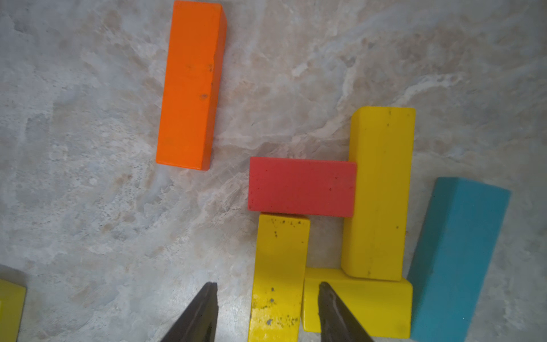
how far apart the long yellow block near (x=278, y=275) and the orange block near (x=191, y=85)
I need it in inches. Answer in a sentence.
The distance is about 5 in.
Is the long yellow block near (x=278, y=275) out past 2 in from the camera? Yes or no?
Yes.
What's the depth of the spot at (x=369, y=293) in this frame, in inches? Answer in a sentence.
I'd say 4 in.
If you stretched a string from the spot at (x=206, y=32) straight to the spot at (x=350, y=50), how long would it be, in inches? Tell me briefly.
About 4 in.
camera to the orange block near (x=191, y=85) distance pls
I need it in inches. Tell me briefly.
5 in or so.
Range to the spot at (x=483, y=204), in inches? Tell me briefly.
4 in.
Give an estimate of the distance between the spot at (x=259, y=73) and the spot at (x=369, y=293). I need it in inches. Tell me briefly.
Just about 6 in.
From this vantage point, how far off is the spot at (x=259, y=73), in inches? Answer in a sentence.
It's 5 in away.
